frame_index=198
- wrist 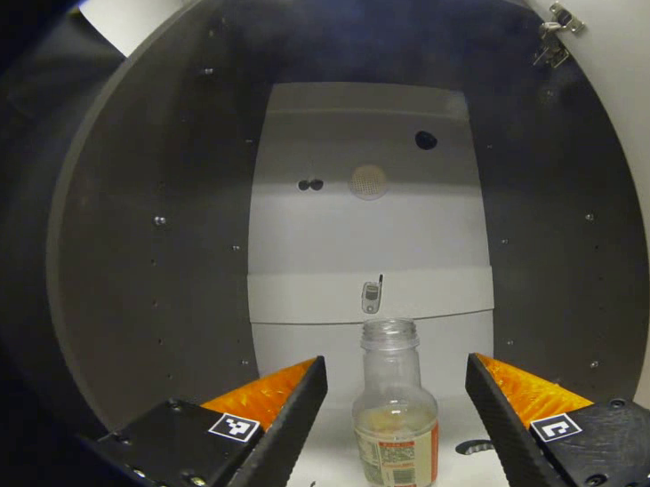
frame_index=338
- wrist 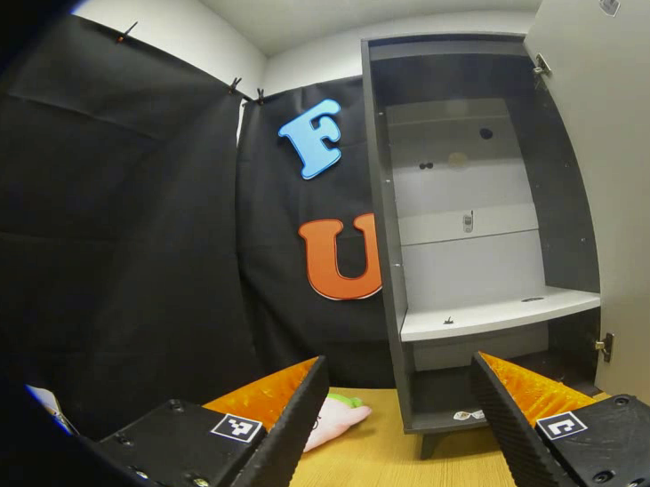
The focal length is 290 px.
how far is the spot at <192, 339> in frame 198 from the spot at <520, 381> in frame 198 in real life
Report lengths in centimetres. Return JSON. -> {"result_cm": 23.6}
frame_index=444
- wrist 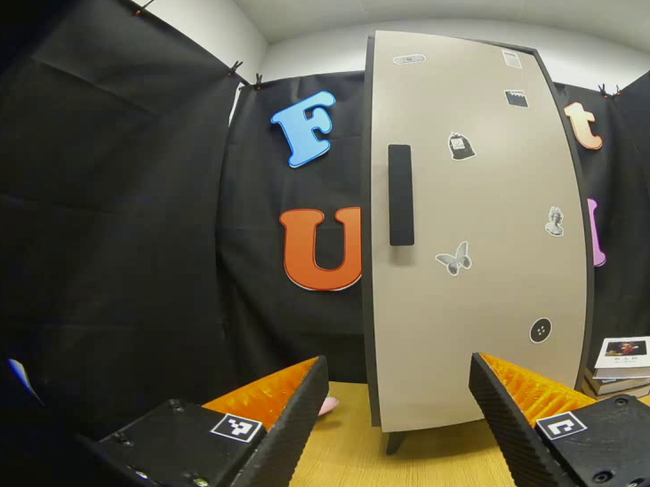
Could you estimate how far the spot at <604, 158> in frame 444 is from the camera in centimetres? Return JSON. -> {"result_cm": 65.5}
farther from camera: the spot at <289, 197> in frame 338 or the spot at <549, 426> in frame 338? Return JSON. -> {"result": "spot at <289, 197> in frame 338"}
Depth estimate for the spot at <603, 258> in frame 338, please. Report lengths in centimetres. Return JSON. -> {"result_cm": 26.8}
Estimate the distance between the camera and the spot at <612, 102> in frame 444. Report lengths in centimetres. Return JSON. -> {"result_cm": 61.9}
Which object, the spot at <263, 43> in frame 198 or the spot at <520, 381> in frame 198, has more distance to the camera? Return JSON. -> {"result": "spot at <263, 43> in frame 198"}
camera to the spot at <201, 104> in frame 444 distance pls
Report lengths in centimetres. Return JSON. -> {"result_cm": 81.4}
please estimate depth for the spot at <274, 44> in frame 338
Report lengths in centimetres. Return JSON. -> {"result_cm": 152.7}
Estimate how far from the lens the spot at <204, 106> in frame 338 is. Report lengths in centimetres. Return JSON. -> {"result_cm": 85.0}
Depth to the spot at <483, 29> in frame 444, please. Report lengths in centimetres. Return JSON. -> {"result_cm": 102.4}
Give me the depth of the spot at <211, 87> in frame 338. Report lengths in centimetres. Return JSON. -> {"result_cm": 85.7}
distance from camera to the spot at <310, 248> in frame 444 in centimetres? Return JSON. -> {"result_cm": 86.9}
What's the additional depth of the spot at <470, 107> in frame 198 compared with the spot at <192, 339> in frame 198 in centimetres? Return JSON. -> {"result_cm": 14.3}
